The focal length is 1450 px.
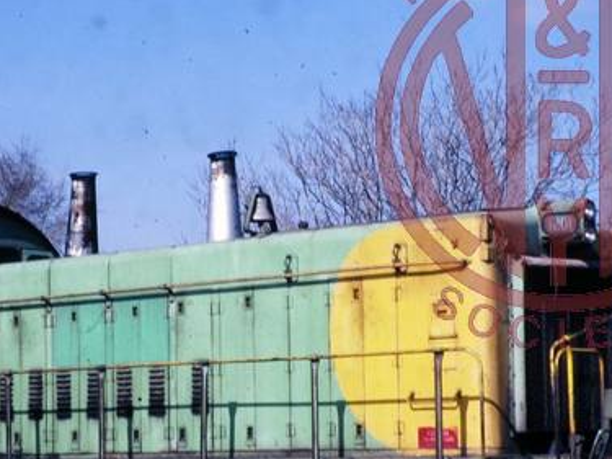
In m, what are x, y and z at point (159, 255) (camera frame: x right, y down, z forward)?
(-1.47, 0.26, 14.48)

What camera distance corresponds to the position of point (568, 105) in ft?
82.4

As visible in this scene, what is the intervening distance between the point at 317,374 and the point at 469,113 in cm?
1418

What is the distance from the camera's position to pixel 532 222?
12.9 meters

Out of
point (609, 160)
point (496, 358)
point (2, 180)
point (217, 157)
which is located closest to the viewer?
point (496, 358)

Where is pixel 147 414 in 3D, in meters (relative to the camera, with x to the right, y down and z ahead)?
(-1.55, 1.81, 14.14)

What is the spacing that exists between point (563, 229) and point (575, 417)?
1694 millimetres

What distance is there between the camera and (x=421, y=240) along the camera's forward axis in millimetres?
12939

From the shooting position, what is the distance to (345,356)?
509 inches

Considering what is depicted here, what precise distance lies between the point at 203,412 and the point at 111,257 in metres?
2.20

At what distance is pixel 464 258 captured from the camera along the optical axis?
12.6m

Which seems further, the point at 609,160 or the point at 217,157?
the point at 609,160

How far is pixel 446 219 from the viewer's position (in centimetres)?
1282

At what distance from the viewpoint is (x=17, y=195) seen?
4982 centimetres

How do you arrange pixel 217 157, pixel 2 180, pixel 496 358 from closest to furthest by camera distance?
pixel 496 358 < pixel 217 157 < pixel 2 180

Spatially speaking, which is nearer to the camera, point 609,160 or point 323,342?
point 323,342

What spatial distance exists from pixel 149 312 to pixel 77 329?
34.9 inches

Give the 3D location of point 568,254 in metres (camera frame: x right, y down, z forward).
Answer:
(2.33, 0.22, 13.12)

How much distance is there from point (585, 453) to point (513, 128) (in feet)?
46.7

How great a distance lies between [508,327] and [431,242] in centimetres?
101

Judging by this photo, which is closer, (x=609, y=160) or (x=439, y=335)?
(x=439, y=335)

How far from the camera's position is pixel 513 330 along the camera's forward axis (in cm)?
1256

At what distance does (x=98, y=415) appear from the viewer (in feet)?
46.9
